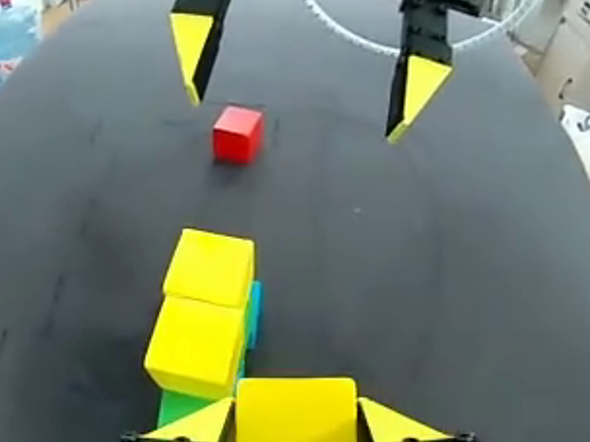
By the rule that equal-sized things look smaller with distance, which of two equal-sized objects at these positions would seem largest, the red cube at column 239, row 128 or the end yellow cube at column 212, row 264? The end yellow cube
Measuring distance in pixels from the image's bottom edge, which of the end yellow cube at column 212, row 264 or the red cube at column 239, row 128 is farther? The red cube
